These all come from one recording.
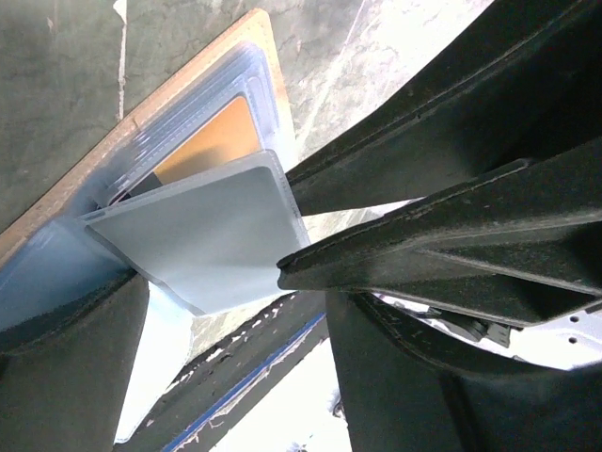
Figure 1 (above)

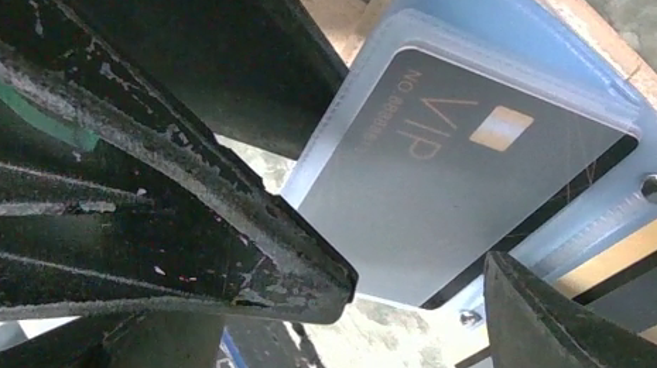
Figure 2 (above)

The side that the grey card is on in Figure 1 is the left.
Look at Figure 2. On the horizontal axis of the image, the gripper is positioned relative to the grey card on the left.
